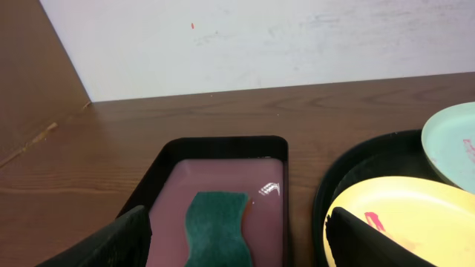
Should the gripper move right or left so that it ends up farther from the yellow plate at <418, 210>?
Left
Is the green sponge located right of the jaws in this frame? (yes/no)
No
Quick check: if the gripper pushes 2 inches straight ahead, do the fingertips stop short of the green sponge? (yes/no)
Yes
